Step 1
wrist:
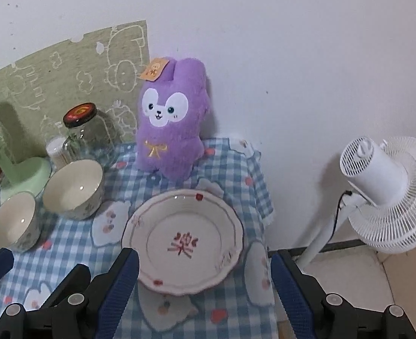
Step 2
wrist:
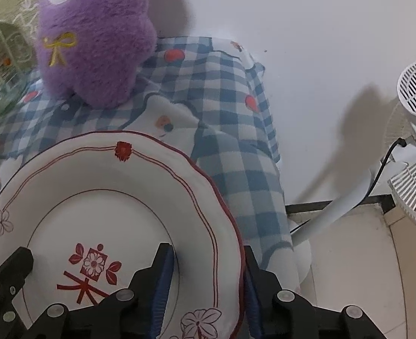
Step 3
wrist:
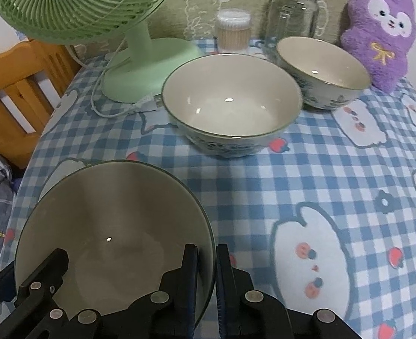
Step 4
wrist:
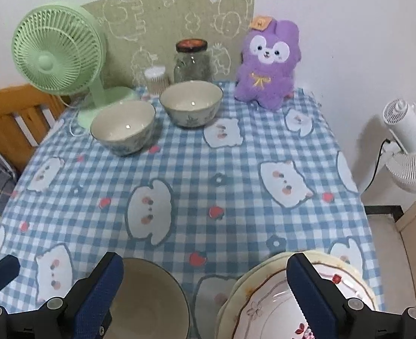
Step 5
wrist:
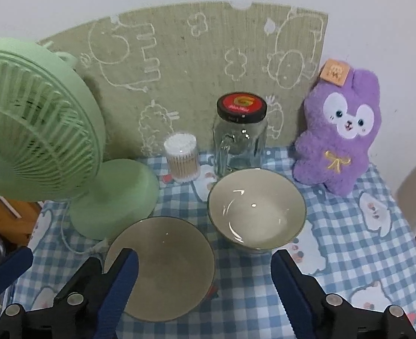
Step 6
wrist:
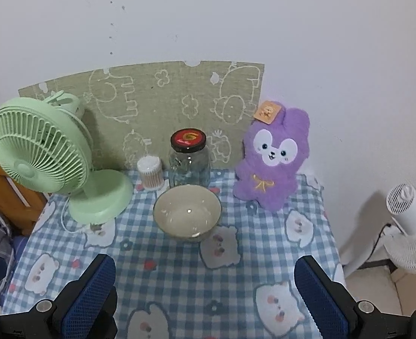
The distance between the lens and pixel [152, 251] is 16.7 inches.
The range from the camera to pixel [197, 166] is 18.6 inches.
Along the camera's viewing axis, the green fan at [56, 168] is 11.9 inches out.
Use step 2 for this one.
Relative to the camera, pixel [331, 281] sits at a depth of 29.8 inches.
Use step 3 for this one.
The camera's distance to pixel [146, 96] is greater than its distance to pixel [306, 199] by 2.8 inches.
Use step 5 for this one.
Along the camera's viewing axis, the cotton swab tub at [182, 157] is 14.2 inches out.
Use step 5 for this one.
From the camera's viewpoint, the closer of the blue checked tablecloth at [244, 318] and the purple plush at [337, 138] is the blue checked tablecloth.
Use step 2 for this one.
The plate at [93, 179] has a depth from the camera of 5.6 inches.
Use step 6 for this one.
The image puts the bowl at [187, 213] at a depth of 18.0 inches.
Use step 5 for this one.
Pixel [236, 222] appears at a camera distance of 12.1 inches.
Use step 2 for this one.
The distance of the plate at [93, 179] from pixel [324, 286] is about 36.5 inches.
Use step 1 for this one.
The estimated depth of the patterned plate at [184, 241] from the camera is 13.4 inches.
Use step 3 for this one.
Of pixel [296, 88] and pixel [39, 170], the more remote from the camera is pixel [39, 170].
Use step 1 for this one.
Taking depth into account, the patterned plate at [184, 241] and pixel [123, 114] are 12.1 inches apart.
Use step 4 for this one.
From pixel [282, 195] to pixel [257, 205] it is 1.9 inches.
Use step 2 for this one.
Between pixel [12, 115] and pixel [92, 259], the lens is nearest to pixel [92, 259].
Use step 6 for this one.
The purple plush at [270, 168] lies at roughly 17.6 inches from the camera.
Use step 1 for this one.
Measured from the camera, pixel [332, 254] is 40.3 inches away.
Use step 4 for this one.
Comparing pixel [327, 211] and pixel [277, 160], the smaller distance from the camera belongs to pixel [327, 211].
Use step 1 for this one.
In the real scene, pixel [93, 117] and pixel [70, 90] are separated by 4.5 inches, point to point.
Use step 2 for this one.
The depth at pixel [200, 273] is 4.0 inches.
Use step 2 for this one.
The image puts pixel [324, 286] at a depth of 29.5 inches.
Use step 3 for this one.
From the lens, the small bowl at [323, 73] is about 10.9 inches away.
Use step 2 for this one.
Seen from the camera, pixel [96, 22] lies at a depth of 5.5 inches.
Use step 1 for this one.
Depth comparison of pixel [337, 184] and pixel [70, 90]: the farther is pixel [337, 184].
